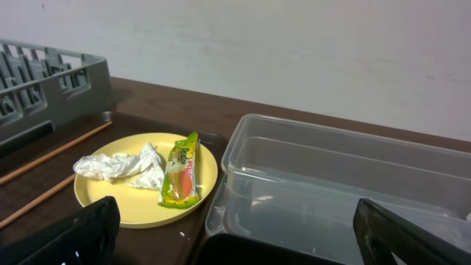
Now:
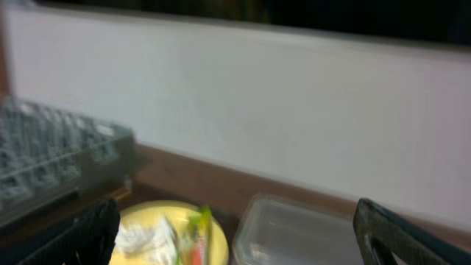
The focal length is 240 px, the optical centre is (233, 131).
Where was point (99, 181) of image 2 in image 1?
[74, 113]
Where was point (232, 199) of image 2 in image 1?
[220, 123]
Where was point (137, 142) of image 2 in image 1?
[112, 76]
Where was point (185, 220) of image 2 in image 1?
[170, 145]
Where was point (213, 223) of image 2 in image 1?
[200, 145]
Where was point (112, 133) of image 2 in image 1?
[80, 63]
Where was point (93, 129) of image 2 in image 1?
[57, 60]
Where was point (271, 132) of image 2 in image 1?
[258, 51]
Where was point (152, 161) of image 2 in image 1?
[132, 93]
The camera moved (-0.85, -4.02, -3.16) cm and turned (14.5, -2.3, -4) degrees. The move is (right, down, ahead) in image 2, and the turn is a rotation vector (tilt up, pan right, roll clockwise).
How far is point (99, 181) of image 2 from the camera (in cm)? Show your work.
Match in image 1: (74, 113)
Lens distortion: small
Without the rotation = (74, 113) rotated by (-14.5, 2.3, 4) degrees = (86, 163)
Parallax in y = 163 − 181 = -18 px
Pixels from centre = 163 − 131 = 32 px
Depth = (focal length × move down − pixels from centre × move ahead) ÷ parallax = (240 × (-4.02) − 32 × (-3.16)) ÷ (-18) = (-964.8 − (-101.12)) ÷ (-18) = -863.68 ÷ (-18) = 48.0 cm
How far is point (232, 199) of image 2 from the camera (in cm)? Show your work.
Match in image 1: (220, 123)
Lens distortion: small
Without the rotation = (220, 123) rotated by (-14.5, 2.3, 4) degrees = (228, 184)
Parallax in y = 184 − 199 = -15 px
Pixels from centre = 184 − 131 = 53 px
Depth = (focal length × move down − pixels from centre × move ahead) ÷ parallax = (240 × (-4.02) − 53 × (-3.16)) ÷ (-15) = (-964.8 − (-167.48)) ÷ (-15) = -797.32 ÷ (-15) = 53.2 cm
